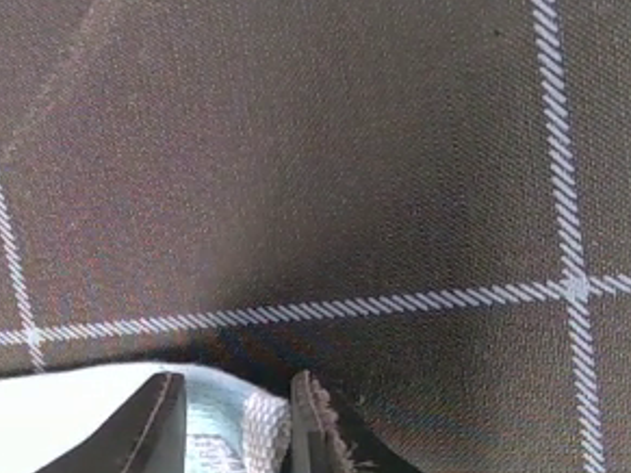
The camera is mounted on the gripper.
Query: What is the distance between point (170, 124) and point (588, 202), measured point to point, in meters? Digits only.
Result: 0.070
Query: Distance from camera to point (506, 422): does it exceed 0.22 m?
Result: No
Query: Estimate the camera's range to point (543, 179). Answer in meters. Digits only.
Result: 0.131
